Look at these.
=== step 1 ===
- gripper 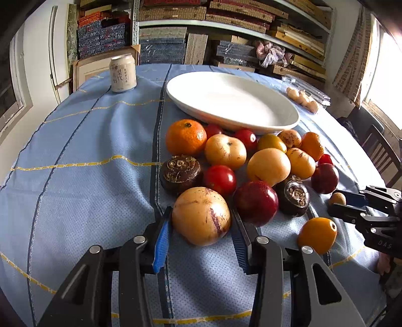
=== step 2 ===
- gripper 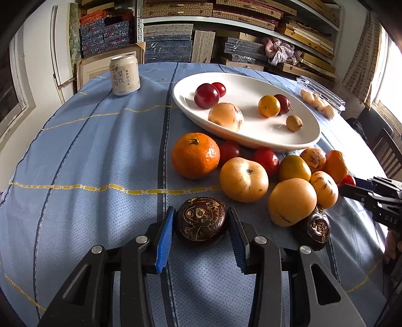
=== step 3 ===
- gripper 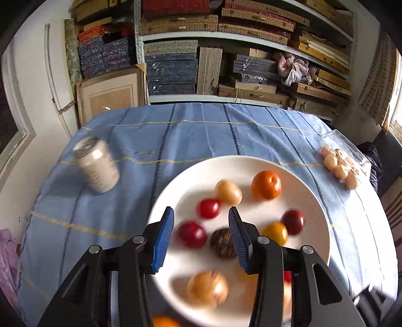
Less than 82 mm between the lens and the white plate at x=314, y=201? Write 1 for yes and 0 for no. 0
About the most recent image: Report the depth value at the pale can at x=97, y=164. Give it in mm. 199 mm
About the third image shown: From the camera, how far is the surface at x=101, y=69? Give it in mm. 902 mm
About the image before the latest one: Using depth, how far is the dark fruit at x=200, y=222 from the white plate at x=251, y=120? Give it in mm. 188 mm
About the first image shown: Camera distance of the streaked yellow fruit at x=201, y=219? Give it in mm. 94 mm
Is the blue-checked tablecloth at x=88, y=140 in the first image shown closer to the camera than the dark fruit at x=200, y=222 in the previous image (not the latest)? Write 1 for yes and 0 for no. 0
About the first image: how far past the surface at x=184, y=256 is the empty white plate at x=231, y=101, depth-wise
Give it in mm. 186 mm
